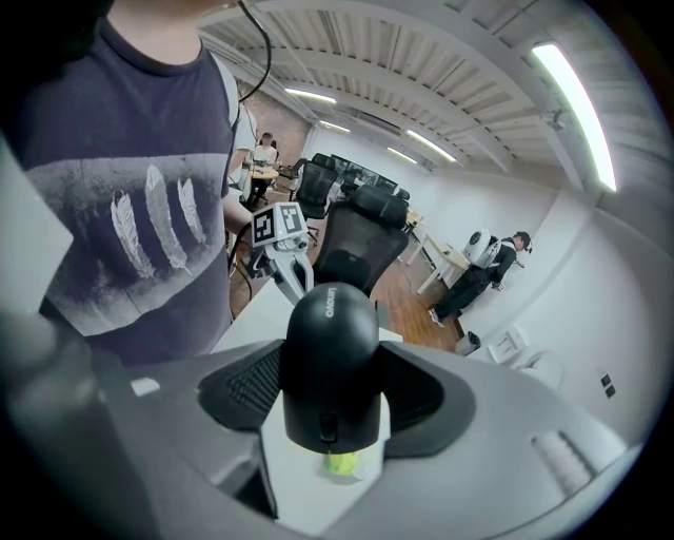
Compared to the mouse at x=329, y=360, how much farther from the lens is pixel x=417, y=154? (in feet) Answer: 12.7
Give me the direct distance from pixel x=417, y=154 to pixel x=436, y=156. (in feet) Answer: 2.2
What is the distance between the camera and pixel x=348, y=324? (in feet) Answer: 0.3
